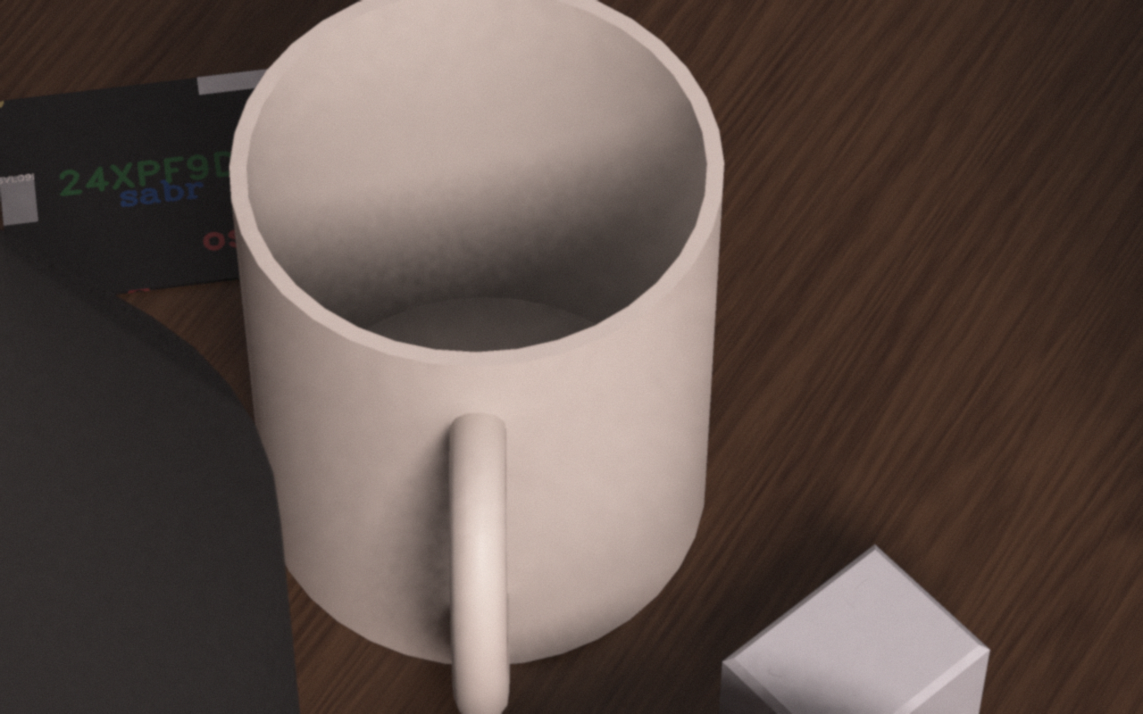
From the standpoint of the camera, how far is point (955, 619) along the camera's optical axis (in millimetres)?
734

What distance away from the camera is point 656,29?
0.852m

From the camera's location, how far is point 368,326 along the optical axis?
80.0cm

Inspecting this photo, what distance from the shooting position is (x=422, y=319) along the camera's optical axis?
2.630 ft

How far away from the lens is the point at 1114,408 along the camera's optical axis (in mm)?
795

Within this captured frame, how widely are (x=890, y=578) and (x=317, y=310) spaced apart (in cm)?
12.6

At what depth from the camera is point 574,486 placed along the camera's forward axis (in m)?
0.715

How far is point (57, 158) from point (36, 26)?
0.038 meters

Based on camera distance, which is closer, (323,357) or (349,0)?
(323,357)

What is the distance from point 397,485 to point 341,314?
0.278 feet

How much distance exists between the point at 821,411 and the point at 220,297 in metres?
0.125

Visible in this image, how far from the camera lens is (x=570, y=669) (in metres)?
0.759

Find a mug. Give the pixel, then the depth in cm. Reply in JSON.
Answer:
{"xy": [478, 245], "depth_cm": 79.1}

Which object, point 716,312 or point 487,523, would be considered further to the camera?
point 716,312

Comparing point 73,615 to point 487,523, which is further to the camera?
point 487,523

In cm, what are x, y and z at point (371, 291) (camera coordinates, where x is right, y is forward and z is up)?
(-4.0, 79.1, 1.3)

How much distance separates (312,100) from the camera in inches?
28.77

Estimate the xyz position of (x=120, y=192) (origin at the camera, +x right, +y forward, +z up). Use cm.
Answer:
(-9.4, 82.4, 3.4)
